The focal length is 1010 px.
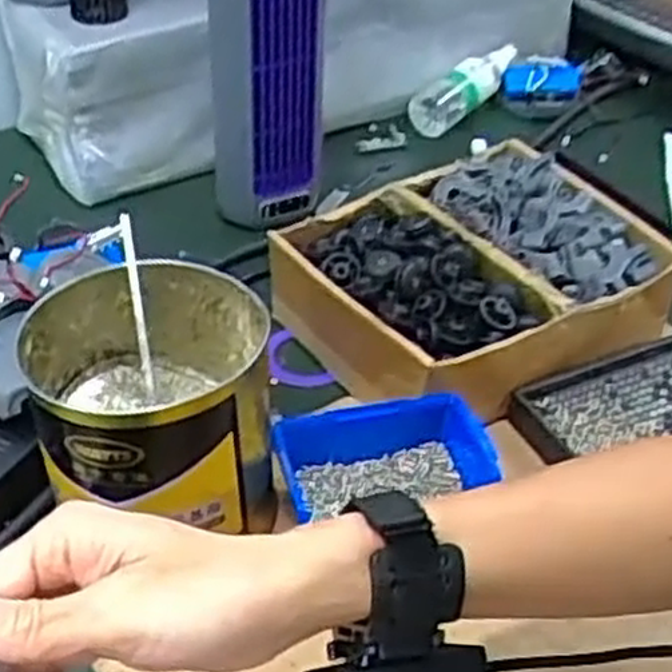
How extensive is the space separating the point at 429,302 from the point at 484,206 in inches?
4.20

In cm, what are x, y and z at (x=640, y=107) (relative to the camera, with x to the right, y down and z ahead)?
(28.9, -21.7, 99.0)

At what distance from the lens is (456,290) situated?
0.615m

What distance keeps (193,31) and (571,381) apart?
0.416 m

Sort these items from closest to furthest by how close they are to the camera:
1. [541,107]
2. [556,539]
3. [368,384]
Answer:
[556,539] → [368,384] → [541,107]

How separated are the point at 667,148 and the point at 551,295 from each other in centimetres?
37.4

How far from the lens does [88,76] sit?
30.24 inches

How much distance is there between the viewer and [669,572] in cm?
39.8

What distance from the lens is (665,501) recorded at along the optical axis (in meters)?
0.398

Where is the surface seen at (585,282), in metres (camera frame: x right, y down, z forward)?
(0.153, -0.032, 0.632)

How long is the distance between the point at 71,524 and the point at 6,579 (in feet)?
0.095

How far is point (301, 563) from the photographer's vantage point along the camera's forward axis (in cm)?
34.4

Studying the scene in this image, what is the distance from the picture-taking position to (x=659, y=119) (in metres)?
0.964

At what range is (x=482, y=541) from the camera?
1.219 ft

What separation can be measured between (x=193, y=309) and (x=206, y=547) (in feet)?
0.756

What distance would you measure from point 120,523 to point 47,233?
44.0 centimetres

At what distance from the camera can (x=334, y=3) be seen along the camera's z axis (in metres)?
0.901

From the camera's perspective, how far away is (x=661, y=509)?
39.6 centimetres

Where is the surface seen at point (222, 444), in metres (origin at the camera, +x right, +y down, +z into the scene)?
(-0.054, 0.051, 0.475)

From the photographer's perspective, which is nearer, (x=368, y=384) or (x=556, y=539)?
(x=556, y=539)

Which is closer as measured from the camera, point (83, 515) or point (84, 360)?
point (83, 515)

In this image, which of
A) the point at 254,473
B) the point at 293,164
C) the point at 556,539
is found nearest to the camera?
the point at 556,539

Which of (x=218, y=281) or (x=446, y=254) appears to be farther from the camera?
(x=446, y=254)
